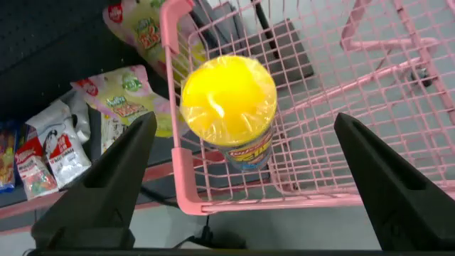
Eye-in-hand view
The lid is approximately 2.8 inches in width.
